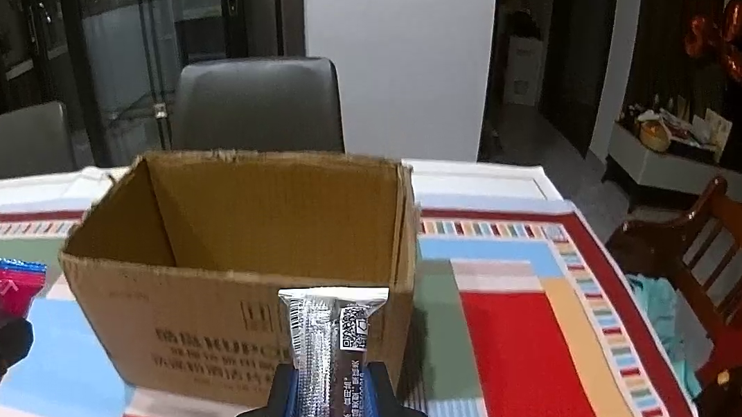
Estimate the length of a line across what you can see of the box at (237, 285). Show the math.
Real span ~ 20.2 cm
Opposite edges: (236, 401), (239, 152)
Span in the image = sqrt((239 - 236)**2 + (401 - 152)**2) = 249 px
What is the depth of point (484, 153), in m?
2.044
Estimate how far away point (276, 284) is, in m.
0.225
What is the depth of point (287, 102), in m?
0.875
